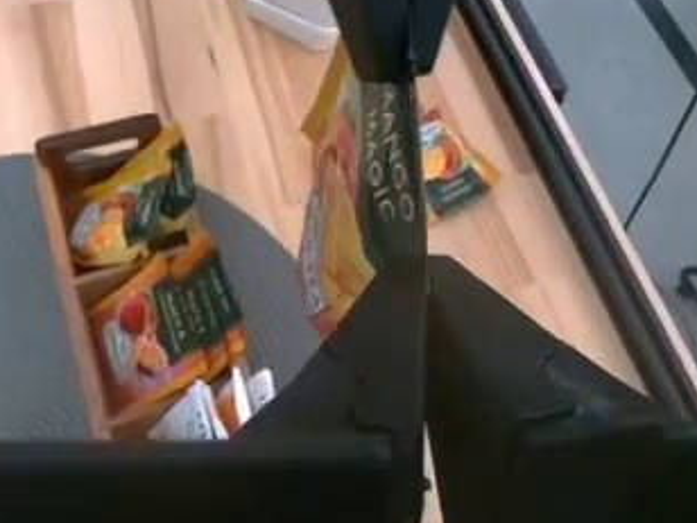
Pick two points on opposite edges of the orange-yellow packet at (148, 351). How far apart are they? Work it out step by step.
Physical size ≈ 6.4 cm
Opposite edges: (125, 284), (164, 396)
Size in the image = √((164 - 125)² + (396 - 284)²) = 119 px
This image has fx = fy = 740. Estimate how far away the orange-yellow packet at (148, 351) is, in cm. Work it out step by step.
Distance from the camera = focal length × physical size / size in the image = 740 × 6.4 / 119 = 39.8 cm
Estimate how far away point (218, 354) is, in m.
0.355
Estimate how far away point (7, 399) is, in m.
0.392
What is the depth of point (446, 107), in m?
0.542
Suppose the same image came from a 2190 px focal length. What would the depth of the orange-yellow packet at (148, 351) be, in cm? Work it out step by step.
Distance from the camera = focal length × physical size / size in the image = 2190 × 6.4 / 119 = 117.8 cm
